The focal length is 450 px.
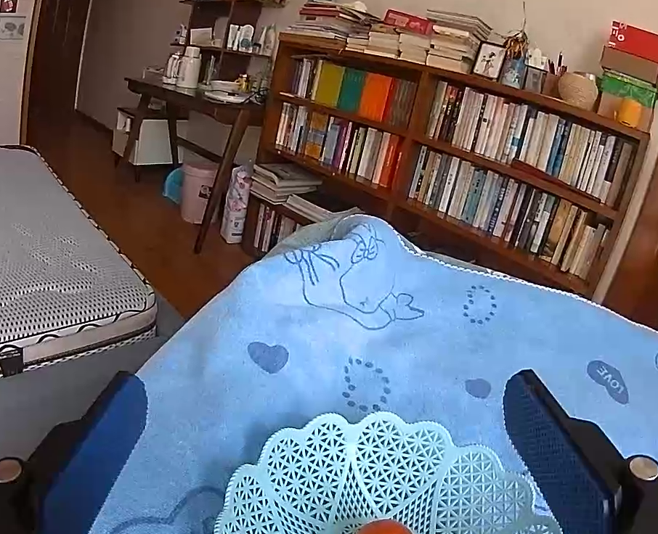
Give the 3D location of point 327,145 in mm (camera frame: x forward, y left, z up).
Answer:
(1950, 7, 543)

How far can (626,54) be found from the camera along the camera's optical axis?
1076 millimetres

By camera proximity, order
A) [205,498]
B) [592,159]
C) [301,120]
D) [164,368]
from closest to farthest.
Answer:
[205,498]
[164,368]
[592,159]
[301,120]

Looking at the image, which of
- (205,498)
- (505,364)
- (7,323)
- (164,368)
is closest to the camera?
(205,498)

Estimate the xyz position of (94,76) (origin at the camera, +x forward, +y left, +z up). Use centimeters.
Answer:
(422.8, 264.8, 213.8)

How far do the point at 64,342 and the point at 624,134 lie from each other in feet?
5.410

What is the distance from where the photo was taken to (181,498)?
0.720 feet

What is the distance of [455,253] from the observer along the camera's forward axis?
165.2cm

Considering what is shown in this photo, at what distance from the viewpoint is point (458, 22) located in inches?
53.51

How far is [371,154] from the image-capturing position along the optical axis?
1.811 meters

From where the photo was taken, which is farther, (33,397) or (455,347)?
(33,397)

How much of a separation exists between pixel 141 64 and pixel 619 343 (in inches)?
157.86

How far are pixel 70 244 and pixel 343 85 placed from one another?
1309 mm

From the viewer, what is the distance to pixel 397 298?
0.555 meters

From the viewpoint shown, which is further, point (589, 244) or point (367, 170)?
point (367, 170)

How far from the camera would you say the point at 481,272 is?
63.5cm

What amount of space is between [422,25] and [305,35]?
59.4 cm

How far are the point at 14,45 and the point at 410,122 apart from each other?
2.977 m

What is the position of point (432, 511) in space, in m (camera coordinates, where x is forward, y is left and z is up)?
(0.282, -0.075, -0.176)

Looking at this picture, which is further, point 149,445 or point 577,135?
point 577,135

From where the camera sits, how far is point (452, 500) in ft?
0.932

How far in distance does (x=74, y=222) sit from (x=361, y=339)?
1246 mm

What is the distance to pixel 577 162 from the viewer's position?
1267mm
